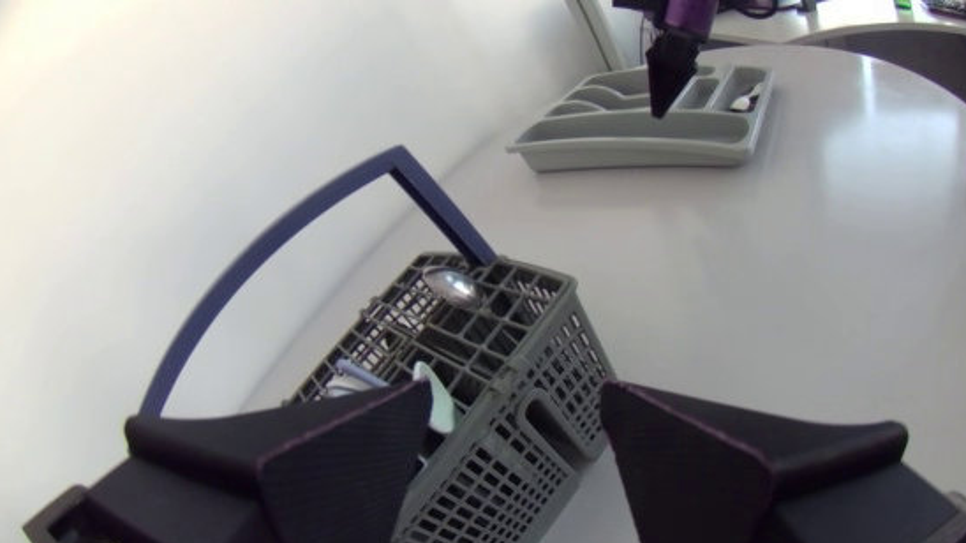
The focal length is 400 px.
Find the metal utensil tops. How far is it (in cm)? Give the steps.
Location: (448, 281)
Opposite edges: (424, 271), (477, 298)
Size in pixels = sqrt((477 - 424)^2 + (298 - 271)^2) = 59 px
Physical size: about 3.2 cm
Depth = focal length * physical size / size in pixels = 400 * 3.2 / 59 = 21.7 cm
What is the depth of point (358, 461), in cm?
6.4
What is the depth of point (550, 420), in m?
0.200
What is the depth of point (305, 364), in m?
0.522
